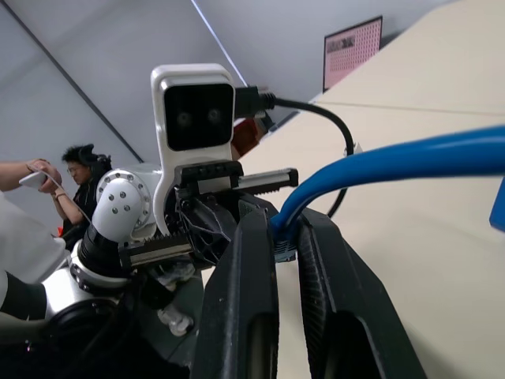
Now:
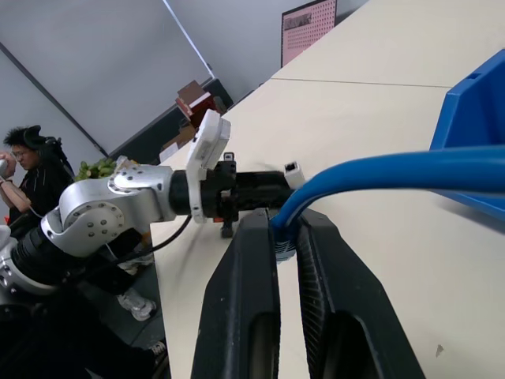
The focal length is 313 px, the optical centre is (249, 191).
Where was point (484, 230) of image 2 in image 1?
out of view
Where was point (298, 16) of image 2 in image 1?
[341, 39]
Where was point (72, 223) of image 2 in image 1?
moved
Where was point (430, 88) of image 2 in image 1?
[490, 114]
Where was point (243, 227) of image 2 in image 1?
on the gripper
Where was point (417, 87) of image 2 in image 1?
[474, 112]
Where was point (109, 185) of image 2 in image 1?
moved
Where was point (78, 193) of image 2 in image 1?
moved
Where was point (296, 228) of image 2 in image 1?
on the gripper
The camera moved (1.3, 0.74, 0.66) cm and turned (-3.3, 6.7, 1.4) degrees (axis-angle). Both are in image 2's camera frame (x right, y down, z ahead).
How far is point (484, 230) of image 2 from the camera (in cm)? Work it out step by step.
Match in image 1: out of view, so can't triangulate
Estimated depth ≈ 20.8 cm
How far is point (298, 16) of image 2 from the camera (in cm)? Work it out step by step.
Match in image 1: (341, 39)
Lens distortion: small
Corrected for the turn = (341, 39) rotated by (3.3, -6.7, -1.4) degrees = (301, 19)
Disparity in x = 301 - 298 = 3 px, too small to triangulate
Estimated depth ≈ 106.2 cm
